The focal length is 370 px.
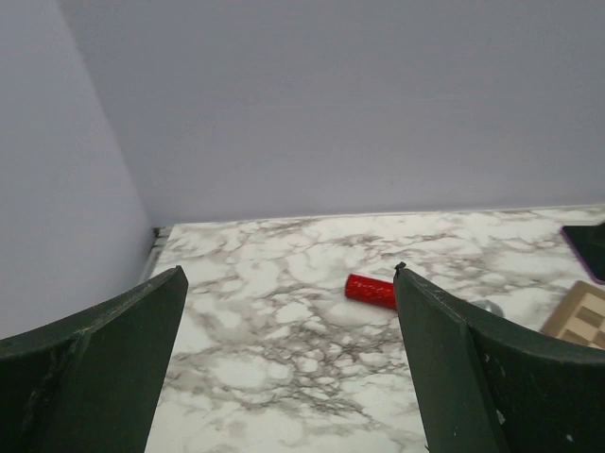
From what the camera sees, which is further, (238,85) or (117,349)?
(238,85)

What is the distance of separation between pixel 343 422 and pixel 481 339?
435mm

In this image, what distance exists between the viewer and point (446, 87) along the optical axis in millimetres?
633

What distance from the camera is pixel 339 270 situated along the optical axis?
0.664 meters

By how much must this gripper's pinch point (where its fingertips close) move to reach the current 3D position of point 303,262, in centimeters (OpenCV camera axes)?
(0.4, 4.0, 53.6)

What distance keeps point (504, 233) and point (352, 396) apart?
1.488 ft

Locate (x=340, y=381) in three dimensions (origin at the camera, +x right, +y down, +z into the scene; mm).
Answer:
(48, 204, 499)

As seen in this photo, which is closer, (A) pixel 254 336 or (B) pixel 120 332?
(B) pixel 120 332

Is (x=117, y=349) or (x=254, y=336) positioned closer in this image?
(x=117, y=349)

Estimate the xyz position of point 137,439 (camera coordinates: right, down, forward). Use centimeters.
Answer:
(-4.9, 6.1, 10.8)

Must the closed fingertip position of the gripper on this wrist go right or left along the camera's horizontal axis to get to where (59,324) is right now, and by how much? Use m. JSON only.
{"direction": "left", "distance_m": 0.055}

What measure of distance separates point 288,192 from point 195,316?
1.018 ft

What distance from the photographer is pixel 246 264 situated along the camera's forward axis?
689mm

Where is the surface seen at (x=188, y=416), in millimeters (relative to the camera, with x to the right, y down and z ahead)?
(-150, 239, 473)

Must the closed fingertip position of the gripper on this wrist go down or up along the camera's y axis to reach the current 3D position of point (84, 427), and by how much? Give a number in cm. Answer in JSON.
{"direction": "down", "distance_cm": 2.5}

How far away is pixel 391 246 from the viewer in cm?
70.5

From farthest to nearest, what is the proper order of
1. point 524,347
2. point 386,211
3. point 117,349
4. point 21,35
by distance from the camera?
point 386,211 > point 21,35 > point 117,349 > point 524,347

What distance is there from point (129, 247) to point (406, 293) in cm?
68.7

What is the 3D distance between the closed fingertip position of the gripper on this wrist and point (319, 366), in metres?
0.408

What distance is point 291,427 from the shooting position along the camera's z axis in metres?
0.456

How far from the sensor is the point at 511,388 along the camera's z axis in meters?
0.066

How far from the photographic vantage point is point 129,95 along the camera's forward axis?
2.100 ft

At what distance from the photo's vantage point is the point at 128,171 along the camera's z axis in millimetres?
725

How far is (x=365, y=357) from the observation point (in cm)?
52.5

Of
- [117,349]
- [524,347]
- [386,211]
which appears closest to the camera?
[524,347]

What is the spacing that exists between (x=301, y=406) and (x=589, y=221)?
2.203ft

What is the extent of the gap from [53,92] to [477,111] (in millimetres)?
684
